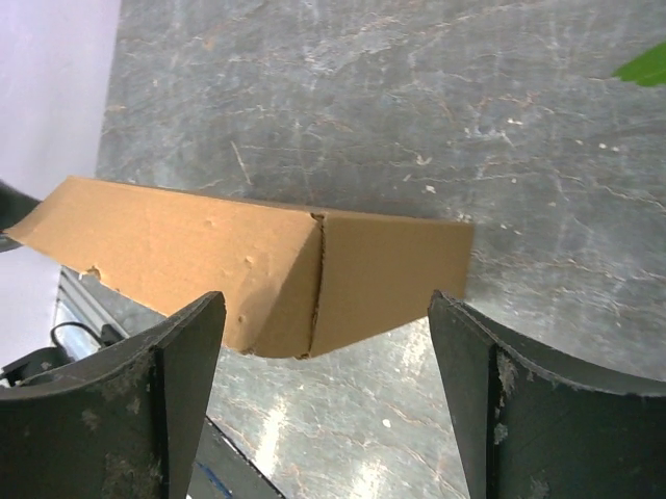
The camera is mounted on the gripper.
- Forward gap along the gripper's pointing direction between gripper tips and the box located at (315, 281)?
- 0.5 inches
